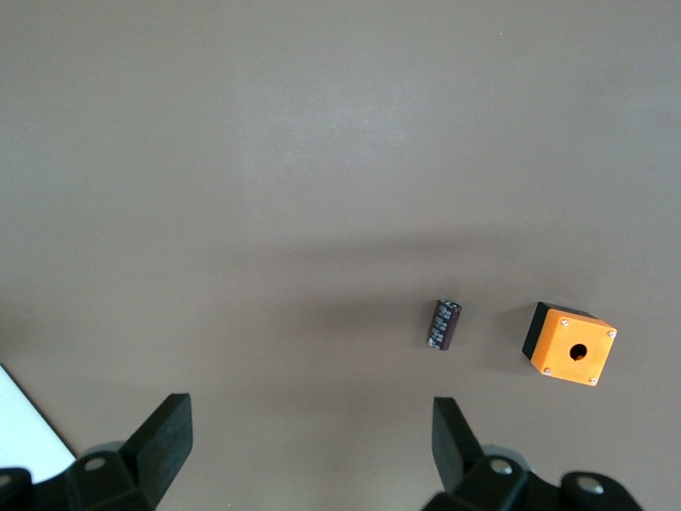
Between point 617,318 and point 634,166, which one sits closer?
point 634,166

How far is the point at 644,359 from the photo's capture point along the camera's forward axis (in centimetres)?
55.8

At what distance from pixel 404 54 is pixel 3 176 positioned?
0.547m

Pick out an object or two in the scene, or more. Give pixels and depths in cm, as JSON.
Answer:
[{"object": "orange box", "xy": [571, 343], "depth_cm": 49.2}]

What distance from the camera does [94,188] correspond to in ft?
1.782

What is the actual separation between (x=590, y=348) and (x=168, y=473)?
1.670ft

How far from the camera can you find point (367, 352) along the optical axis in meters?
0.573

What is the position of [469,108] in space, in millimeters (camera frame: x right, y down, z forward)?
(155, -183, 503)

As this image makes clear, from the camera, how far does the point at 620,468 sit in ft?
1.947

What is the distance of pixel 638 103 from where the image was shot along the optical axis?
0.494 meters

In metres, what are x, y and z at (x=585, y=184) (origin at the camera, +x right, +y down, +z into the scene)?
(0.306, -0.091, 0.515)

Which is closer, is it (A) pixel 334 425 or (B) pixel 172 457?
(B) pixel 172 457

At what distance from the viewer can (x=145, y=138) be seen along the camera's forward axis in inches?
20.76

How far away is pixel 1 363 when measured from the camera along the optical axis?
1.973 ft

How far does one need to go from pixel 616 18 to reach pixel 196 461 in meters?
0.813

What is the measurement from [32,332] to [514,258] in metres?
0.684

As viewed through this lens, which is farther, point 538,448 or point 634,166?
point 538,448

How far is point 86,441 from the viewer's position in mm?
622
